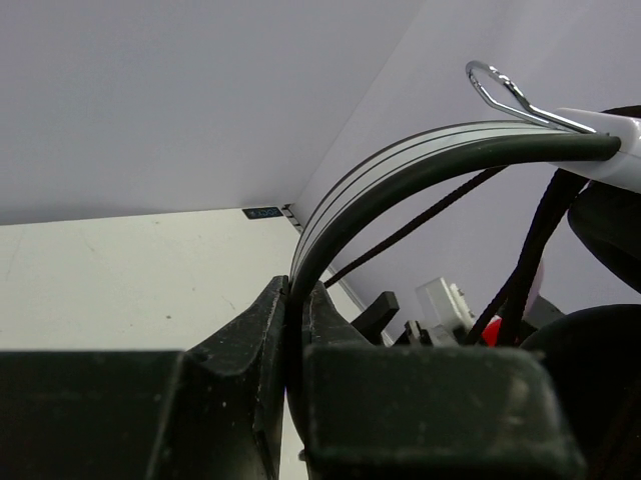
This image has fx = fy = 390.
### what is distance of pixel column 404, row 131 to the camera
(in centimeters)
About 80.6 cm

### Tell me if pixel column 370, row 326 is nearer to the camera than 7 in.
Nope

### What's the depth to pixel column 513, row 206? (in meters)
About 0.693 m

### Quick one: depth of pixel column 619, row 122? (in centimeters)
About 10.6 cm

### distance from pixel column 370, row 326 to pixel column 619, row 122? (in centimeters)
About 28.1 cm

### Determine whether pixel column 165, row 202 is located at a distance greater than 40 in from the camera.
Nope

